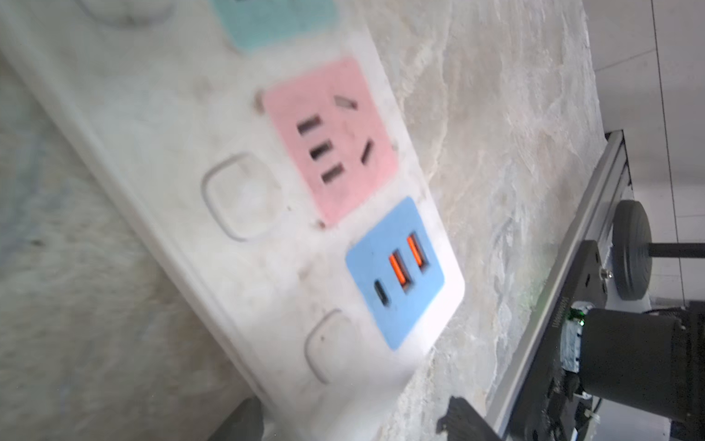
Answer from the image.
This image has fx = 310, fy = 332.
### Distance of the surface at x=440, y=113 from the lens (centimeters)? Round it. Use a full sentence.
The z-distance from the camera to the surface at x=440, y=113 is 16 centimeters.

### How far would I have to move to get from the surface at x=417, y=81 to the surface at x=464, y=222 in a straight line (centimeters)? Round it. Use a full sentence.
The straight-line distance between the surface at x=417, y=81 and the surface at x=464, y=222 is 7 centimeters.

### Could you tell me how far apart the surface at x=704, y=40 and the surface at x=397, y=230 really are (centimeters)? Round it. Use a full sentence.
The 3D distance between the surface at x=704, y=40 and the surface at x=397, y=230 comes to 46 centimeters.

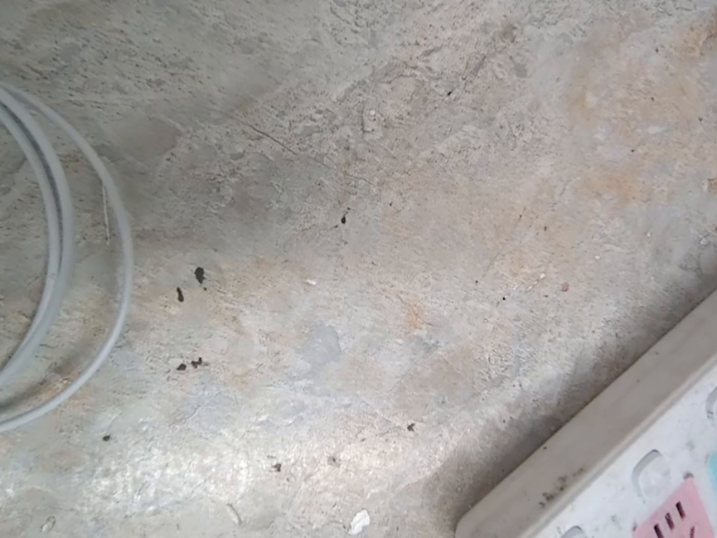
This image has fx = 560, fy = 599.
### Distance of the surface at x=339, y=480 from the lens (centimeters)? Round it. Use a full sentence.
The z-distance from the camera to the surface at x=339, y=480 is 20 centimeters.

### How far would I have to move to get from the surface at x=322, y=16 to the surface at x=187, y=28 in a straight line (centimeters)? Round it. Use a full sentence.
The straight-line distance between the surface at x=322, y=16 and the surface at x=187, y=28 is 4 centimeters.

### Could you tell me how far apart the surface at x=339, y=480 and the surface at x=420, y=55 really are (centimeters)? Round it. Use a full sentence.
The 3D distance between the surface at x=339, y=480 and the surface at x=420, y=55 comes to 14 centimeters.

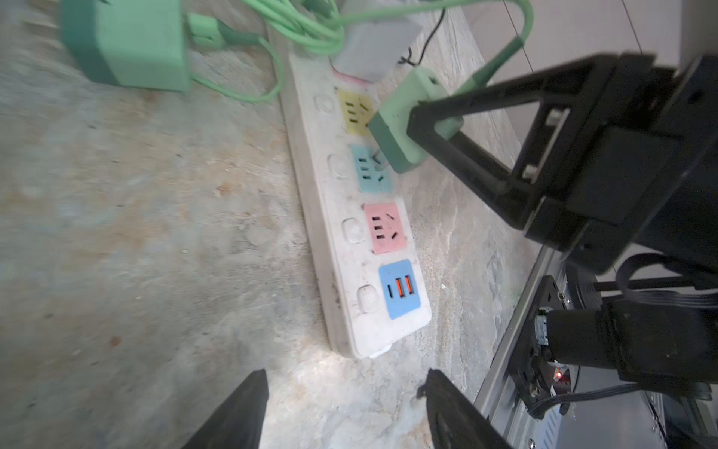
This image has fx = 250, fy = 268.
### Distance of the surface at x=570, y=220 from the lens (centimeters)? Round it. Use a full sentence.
The z-distance from the camera to the surface at x=570, y=220 is 11 centimeters.

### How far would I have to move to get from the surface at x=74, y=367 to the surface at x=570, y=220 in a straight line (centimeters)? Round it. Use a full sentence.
The straight-line distance between the surface at x=74, y=367 and the surface at x=570, y=220 is 22 centimeters.

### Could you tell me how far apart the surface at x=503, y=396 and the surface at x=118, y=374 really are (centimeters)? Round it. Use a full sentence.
The 3D distance between the surface at x=503, y=396 and the surface at x=118, y=374 comes to 32 centimeters.

